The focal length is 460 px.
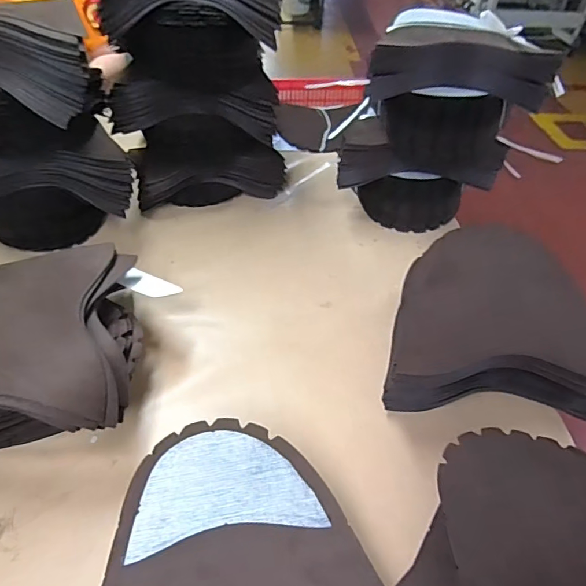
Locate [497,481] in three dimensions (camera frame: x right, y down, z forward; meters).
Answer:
(0.195, 0.183, 0.445)

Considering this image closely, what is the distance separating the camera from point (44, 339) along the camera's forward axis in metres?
0.445

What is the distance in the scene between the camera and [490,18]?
0.726 meters

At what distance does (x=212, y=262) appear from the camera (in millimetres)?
723

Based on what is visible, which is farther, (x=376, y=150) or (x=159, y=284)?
(x=376, y=150)

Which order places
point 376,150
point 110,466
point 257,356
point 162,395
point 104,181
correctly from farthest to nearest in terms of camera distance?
point 376,150 > point 104,181 > point 257,356 > point 162,395 > point 110,466

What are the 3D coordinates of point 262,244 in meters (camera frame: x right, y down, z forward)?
(-0.053, -0.077, 0.757)

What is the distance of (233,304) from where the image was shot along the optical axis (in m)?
0.665

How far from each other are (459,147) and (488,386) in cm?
35.3

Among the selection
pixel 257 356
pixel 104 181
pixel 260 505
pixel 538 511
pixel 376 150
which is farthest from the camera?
pixel 376 150

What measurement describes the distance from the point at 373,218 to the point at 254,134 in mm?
245

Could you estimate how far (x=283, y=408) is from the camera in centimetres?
54.2

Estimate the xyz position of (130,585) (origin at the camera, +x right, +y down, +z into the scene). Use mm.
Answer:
(-126, 226, 331)

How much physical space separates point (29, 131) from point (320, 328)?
47.4cm

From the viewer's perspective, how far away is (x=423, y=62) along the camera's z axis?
670 mm

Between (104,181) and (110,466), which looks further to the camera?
(104,181)

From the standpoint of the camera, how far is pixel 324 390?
566 mm

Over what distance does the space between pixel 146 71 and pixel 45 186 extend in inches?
9.15

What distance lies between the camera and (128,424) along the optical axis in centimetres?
50.9

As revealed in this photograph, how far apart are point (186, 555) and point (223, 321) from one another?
0.337 m

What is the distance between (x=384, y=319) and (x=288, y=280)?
0.155m

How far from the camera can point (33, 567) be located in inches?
15.50

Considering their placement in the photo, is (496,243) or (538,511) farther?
(496,243)
